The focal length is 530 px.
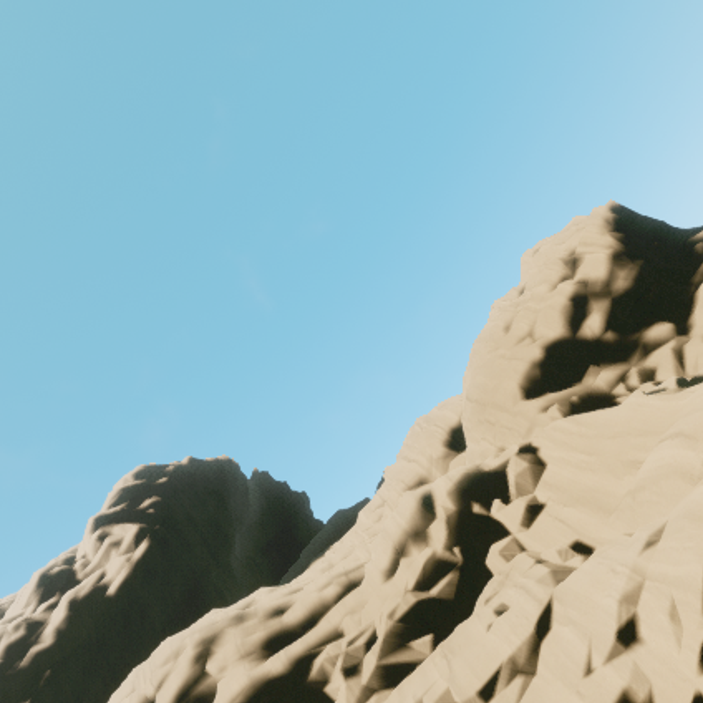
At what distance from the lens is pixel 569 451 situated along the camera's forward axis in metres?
19.3

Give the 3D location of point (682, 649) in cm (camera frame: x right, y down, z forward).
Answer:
(635, 584, 1082)

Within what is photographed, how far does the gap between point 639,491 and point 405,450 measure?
24.9m

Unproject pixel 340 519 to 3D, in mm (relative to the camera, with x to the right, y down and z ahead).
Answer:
(-1173, 15206, 46802)

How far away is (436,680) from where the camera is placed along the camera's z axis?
51.2ft

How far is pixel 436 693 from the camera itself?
15019 mm

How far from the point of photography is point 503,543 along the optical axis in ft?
64.2

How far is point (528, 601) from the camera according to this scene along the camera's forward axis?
583 inches

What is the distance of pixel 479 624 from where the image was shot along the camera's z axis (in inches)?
622

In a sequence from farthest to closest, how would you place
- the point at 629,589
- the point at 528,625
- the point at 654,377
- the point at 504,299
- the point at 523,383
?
the point at 504,299
the point at 523,383
the point at 654,377
the point at 528,625
the point at 629,589

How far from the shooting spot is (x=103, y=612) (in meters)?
40.0

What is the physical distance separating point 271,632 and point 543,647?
1378cm

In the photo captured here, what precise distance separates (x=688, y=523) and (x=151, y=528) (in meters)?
45.0

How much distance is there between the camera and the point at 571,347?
2533 cm

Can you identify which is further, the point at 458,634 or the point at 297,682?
the point at 297,682

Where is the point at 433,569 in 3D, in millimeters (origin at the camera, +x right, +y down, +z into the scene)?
(3055, 8494, 20529)

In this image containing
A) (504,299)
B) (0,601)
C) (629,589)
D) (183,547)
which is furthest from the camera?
(0,601)

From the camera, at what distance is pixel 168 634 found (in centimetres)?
4015

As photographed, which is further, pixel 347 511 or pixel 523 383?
pixel 347 511

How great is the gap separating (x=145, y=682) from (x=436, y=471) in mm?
20514

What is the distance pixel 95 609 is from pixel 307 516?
29.9m

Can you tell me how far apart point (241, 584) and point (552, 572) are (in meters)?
45.7

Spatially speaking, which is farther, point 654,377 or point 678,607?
point 654,377
